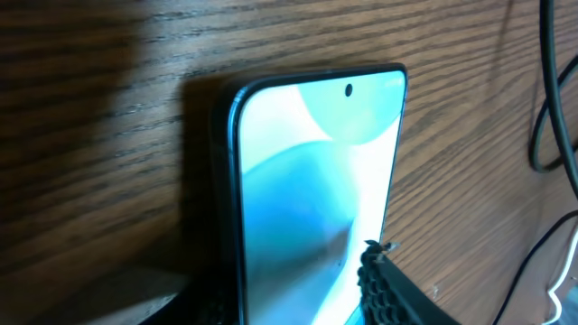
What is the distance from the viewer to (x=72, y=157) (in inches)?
2.49

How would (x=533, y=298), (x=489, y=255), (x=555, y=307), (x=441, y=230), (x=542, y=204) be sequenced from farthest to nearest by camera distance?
(x=555, y=307) → (x=533, y=298) → (x=542, y=204) → (x=489, y=255) → (x=441, y=230)

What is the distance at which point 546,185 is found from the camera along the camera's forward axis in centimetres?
25.9

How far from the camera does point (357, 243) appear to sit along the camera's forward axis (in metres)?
0.105

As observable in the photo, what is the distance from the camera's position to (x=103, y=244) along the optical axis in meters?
0.073

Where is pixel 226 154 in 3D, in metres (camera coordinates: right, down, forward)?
(-0.014, -0.002, 0.065)

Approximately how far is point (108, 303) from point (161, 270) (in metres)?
0.015

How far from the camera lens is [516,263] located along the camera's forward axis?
297 millimetres

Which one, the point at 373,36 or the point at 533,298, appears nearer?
the point at 373,36

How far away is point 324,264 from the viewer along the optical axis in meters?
0.096

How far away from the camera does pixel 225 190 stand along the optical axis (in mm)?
70

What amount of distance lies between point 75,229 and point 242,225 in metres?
0.039

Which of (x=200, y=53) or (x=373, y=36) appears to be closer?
(x=200, y=53)

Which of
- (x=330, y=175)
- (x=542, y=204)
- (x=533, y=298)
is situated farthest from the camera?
(x=533, y=298)

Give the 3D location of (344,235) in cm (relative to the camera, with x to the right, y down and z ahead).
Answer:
(1.8, 2.4, 9.8)

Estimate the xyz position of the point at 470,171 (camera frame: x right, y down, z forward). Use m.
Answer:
(0.104, 0.005, 0.169)

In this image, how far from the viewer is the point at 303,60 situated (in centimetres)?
8.6

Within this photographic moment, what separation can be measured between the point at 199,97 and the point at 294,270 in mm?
56

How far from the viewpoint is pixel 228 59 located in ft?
0.244

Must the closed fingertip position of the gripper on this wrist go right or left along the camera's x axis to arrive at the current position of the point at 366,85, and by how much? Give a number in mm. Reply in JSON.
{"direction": "right", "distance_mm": 22}

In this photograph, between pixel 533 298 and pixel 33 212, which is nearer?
pixel 33 212

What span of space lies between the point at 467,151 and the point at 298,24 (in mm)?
126

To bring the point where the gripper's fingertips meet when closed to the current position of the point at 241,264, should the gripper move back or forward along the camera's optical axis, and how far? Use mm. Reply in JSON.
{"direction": "back", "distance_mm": 21}

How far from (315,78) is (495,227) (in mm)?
230

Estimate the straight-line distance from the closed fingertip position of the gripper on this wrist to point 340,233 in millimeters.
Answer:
21

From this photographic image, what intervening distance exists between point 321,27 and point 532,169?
0.232 meters

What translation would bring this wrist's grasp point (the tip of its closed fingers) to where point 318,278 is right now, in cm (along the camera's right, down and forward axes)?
(1.0, 0.4, 0.1)
